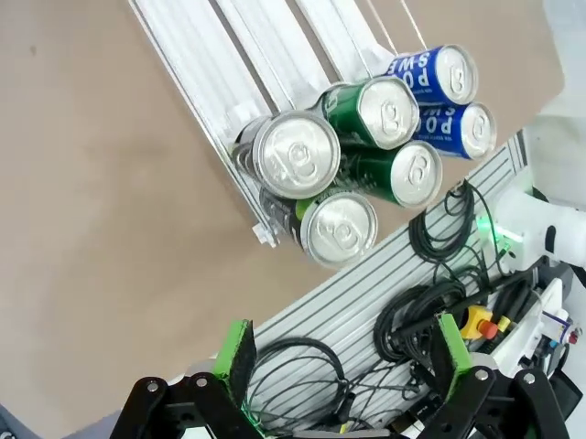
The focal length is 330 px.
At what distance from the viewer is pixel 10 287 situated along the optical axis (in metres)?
0.28

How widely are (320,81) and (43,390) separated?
52.6 centimetres

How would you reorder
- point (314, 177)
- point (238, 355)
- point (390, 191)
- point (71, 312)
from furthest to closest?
point (71, 312) > point (390, 191) > point (314, 177) > point (238, 355)

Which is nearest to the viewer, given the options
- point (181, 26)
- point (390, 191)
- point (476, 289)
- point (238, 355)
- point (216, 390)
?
point (216, 390)

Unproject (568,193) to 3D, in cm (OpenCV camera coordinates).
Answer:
(158.8, -16.8, 142.3)

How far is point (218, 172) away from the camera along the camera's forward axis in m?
0.33

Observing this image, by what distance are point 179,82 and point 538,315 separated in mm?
1010

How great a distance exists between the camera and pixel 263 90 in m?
0.32

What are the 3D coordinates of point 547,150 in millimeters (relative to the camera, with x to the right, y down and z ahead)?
(1453, -411, 1455)

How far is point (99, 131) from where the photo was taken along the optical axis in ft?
0.92

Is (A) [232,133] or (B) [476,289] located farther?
(B) [476,289]

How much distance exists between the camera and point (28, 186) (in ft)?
0.87

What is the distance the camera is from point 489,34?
1.298ft

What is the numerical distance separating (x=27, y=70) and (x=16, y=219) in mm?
158

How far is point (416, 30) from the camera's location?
0.36 meters

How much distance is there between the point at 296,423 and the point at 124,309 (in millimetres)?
478

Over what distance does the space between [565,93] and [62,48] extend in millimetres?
1890

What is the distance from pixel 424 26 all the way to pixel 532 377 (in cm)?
42.8

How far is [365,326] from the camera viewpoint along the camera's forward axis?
0.63m

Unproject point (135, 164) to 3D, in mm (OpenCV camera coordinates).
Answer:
(-154, -58, 300)

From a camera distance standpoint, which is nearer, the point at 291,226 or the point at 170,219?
the point at 291,226

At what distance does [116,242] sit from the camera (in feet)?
1.02

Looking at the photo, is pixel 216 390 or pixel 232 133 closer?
pixel 216 390
